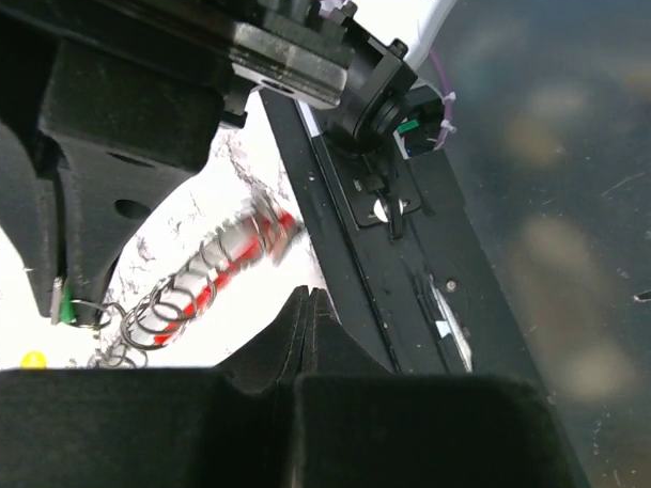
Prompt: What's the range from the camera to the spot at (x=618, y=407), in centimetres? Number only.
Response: 39

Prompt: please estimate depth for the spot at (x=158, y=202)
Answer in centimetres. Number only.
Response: 9

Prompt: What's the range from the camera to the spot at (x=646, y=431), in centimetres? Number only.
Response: 38

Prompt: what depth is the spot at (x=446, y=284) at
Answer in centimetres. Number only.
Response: 41

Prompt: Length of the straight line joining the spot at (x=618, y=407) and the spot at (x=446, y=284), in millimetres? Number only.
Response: 196

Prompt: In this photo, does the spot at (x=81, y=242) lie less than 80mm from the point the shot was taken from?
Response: No.

